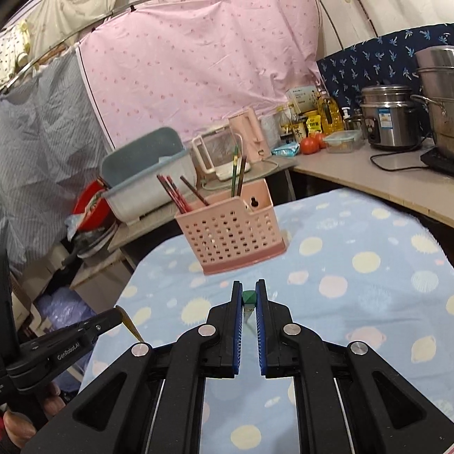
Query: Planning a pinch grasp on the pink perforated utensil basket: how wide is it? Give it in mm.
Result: That'd be about 181 millimeters.
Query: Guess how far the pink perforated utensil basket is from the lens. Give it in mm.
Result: It's 421 millimeters away.
